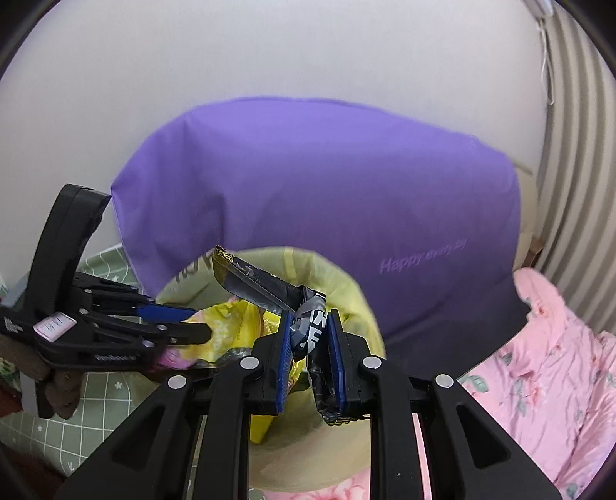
Prompt: The spot at pixel column 323, row 227 is how far from the spot at pixel column 153, row 179 (millimetres)?
Response: 265 millimetres

Prompt: The spot at pixel column 213, row 70 is how far from the spot at pixel column 249, row 224 (millimetres)?
Response: 268 millimetres

Prompt: The spot at pixel column 156, row 176 is how far from the spot at pixel column 469, row 264 (millimetres)?
Response: 713 millimetres

Prompt: Report the depth value at the spot at pixel column 249, row 224. Report lengths in millimetres.
Response: 291 millimetres

Prompt: 400 millimetres: is the spot at pixel column 156, row 176 farther than that from the camera? Answer yes or no.
Response: no

Prompt: closer one? the spot at pixel column 153, row 179 / the spot at pixel column 469, row 264
Response: the spot at pixel column 153, row 179

Prompt: What's the depth of the spot at pixel column 412, row 67 in this frame (millimetres)?
Response: 363 millimetres

Prompt: How far back from the lens is the spot at pixel column 323, row 227 (millimetres)?
Response: 332 millimetres

